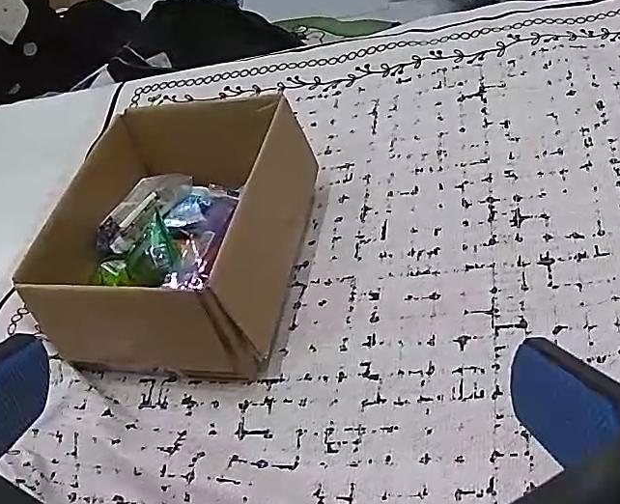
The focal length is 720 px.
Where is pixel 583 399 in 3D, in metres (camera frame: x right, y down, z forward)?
(0.042, 0.023, 0.104)

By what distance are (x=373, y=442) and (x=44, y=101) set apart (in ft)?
2.079

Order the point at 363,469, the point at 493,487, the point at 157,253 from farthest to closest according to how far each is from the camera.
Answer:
the point at 157,253, the point at 363,469, the point at 493,487

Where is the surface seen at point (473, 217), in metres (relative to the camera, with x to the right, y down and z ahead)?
(0.124, -0.025, 0.538)

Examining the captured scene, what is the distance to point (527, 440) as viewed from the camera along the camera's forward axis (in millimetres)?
401

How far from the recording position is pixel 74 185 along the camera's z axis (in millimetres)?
542

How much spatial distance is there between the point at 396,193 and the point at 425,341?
15.5cm

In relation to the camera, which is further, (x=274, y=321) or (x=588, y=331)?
(x=274, y=321)

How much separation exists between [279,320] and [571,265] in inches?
8.17

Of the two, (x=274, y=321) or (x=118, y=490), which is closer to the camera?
(x=118, y=490)

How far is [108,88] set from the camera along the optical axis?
2.703 feet

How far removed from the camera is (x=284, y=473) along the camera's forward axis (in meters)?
0.434

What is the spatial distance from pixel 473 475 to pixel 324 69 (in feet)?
1.532

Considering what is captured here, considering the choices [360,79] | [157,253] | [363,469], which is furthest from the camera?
[360,79]

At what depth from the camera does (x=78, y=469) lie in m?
0.471

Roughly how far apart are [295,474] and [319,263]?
0.179 metres

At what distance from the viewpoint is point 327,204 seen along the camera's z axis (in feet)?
1.960

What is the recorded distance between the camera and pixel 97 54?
5.309 ft

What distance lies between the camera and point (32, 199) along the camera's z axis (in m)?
0.718

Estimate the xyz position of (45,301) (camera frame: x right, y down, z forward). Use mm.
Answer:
(-180, 37, 471)

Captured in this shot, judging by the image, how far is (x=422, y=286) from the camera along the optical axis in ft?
1.675

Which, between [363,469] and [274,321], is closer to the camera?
[363,469]

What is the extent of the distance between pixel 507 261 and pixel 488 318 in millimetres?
54
